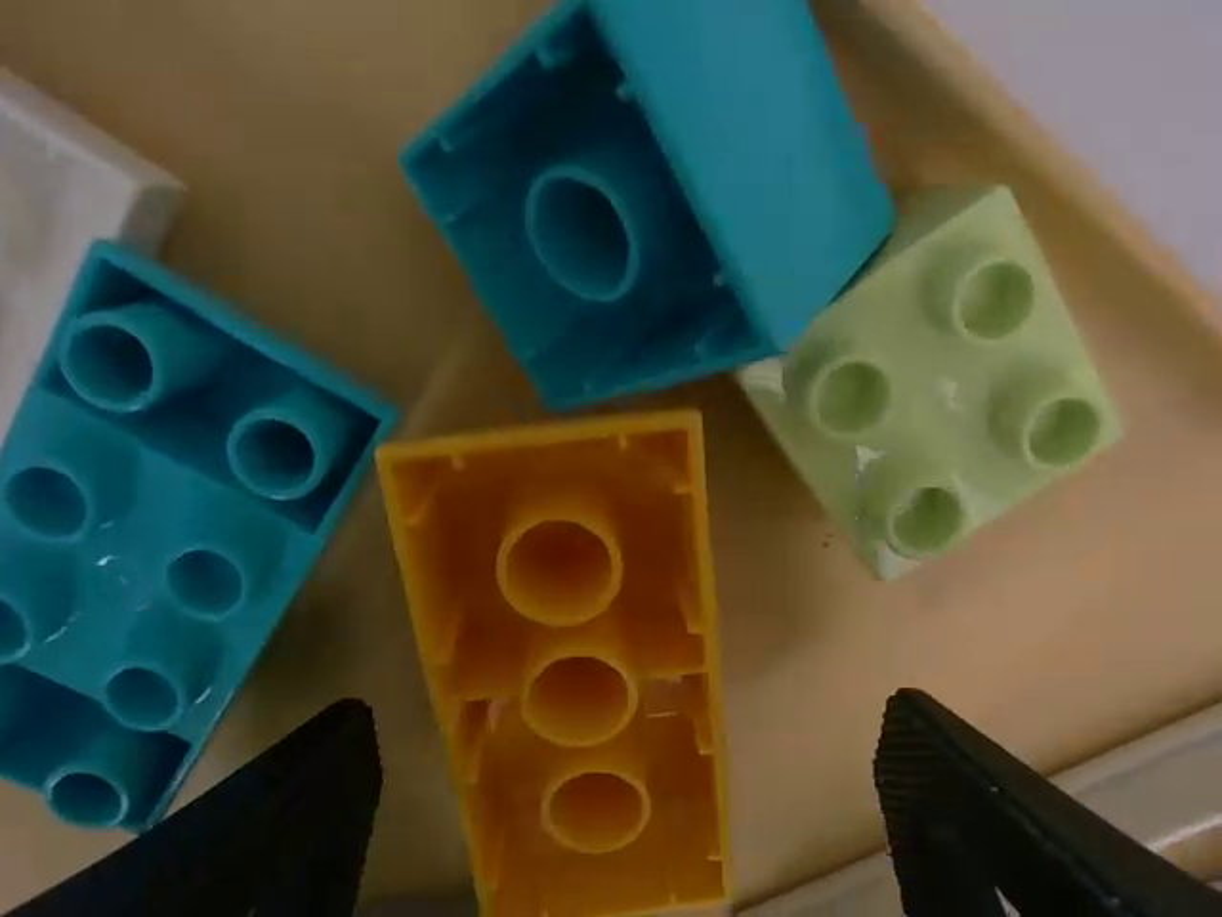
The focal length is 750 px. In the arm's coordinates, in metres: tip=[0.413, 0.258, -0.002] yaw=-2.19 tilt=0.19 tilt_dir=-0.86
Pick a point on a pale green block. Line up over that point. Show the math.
Pale green block: pixel (953, 390)
Going straight down, the gripper lands at: (631, 736)
Gap right in the picture ≈ 0.033 m
Gap up in the picture ≈ 0.045 m
Picture right, in the arm's axes = (cos(yaw), sin(yaw)) = (cos(-2.19), sin(-2.19)) = (-0.580, -0.814)
Picture up, in the arm's axes = (-sin(yaw), cos(yaw)) = (0.814, -0.580)
Move = gap right × picture right + gap up × picture up = 0.033 × (-0.580, -0.814) + 0.045 × (0.814, -0.580) = (0.017, -0.053) m
Goal = tip + move = (0.413, 0.258) + (0.017, -0.053) = (0.430, 0.205) m
Length of the move = √(0.017² + (-0.053)²) = 0.056 m
Lined up before moving (within 0.02 m)? 0.056 ≥ 0.02, so no
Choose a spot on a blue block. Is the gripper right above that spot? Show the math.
Blue block: pixel (764, 153)
Going straight down, the gripper lands at: (631, 736)
Gap right in the picture ≈ 0.012 m
Gap up in the picture ≈ 0.068 m
Picture right, in the arm's axes = (cos(yaw), sin(yaw)) = (cos(-2.19), sin(-2.19)) = (-0.580, -0.814)
Picture up, in the arm's axes = (-sin(yaw), cos(yaw)) = (0.814, -0.580)
Move = gap right × picture right + gap up × picture up = 0.012 × (-0.580, -0.814) + 0.068 × (0.814, -0.580) = (0.048, -0.049) m
Goal = tip + move = (0.413, 0.258) + (0.048, -0.049) = (0.461, 0.209) m
Length of the move = √(0.048² + (-0.049)²) = 0.069 m
Lined up (within 0.02 m)? 0.069 ≥ 0.02, so no
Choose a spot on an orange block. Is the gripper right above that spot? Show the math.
Orange block: pixel (669, 839)
Going straight down, the gripper lands at: (631, 736)
Gap right in the picture ≈ 0.005 m
Gap up in the picture ≈ -0.012 m
Picture right, in the arm's axes = (cos(yaw), sin(yaw)) = (cos(-2.19), sin(-2.19)) = (-0.580, -0.814)
Picture up, in the arm's axes = (-sin(yaw), cos(yaw)) = (0.814, -0.580)
Move = gap right × picture right + gap up × picture up = 0.005 × (-0.580, -0.814) + (-0.012) × (0.814, -0.580) = (-0.013, 0.003) m
Goal = tip + move = (0.413, 0.258) + (-0.013, 0.003) = (0.400, 0.261) m
Length of the move = √((-0.013)² + 0.003²) = 0.013 m
Lined up (within 0.02 m)? 0.013 < 0.02, so yes
